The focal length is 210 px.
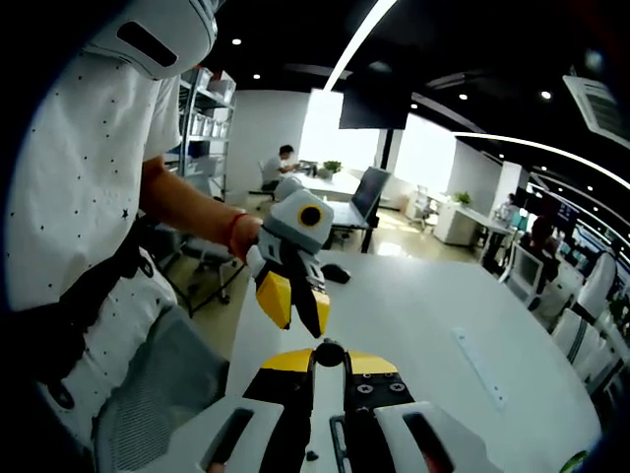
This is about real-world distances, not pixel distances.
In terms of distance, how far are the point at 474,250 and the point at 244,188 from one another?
16.503 ft

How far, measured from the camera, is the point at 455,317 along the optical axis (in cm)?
56.3

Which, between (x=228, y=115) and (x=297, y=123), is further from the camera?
(x=297, y=123)

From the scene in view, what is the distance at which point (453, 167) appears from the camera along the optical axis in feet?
14.172

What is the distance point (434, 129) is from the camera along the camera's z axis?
153.42 inches

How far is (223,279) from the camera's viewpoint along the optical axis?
1.613 m

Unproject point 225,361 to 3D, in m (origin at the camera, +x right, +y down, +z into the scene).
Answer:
(-0.198, 0.216, 0.345)

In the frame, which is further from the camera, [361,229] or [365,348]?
[361,229]

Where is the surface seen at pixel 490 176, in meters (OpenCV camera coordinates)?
(4.896, -2.250, 4.457)

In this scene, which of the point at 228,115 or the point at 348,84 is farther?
the point at 228,115

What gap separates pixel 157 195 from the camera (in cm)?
28.0

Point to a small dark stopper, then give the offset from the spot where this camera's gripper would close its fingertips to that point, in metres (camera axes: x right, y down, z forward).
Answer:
(329, 353), offset (-0.002, -0.004, -0.014)

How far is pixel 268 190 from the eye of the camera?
131.23 inches

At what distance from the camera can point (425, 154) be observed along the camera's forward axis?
4.151m

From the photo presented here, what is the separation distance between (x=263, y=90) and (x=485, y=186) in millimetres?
6222

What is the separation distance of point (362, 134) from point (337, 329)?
4267mm

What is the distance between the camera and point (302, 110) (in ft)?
11.160

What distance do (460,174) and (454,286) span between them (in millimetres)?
5236
